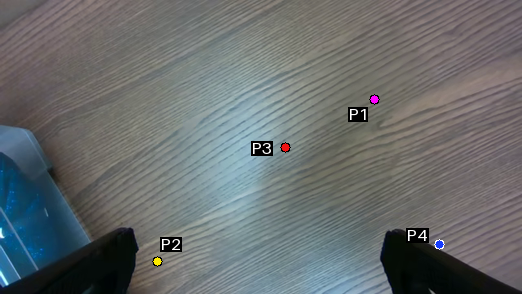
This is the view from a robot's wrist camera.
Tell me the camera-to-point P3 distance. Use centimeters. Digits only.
35.8
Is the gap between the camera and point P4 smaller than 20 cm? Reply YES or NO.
NO
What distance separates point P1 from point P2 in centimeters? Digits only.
37.5
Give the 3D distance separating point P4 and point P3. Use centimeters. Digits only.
24.1
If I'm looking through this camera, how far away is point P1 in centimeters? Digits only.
35.0
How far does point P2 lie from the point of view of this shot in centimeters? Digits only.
37.3
